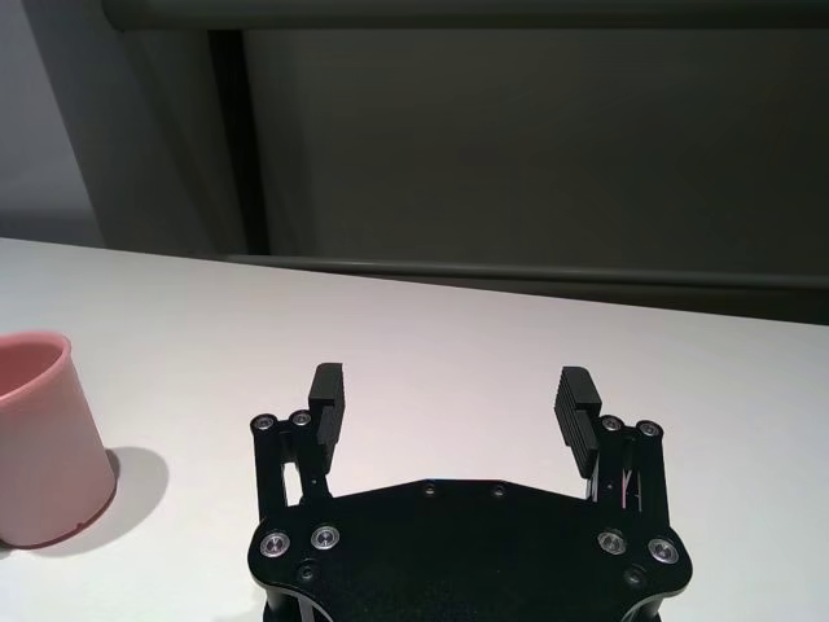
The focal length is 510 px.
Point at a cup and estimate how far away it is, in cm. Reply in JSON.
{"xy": [45, 442], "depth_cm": 22.4}
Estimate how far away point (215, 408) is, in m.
0.328
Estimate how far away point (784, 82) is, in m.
0.775
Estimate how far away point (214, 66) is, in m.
0.879
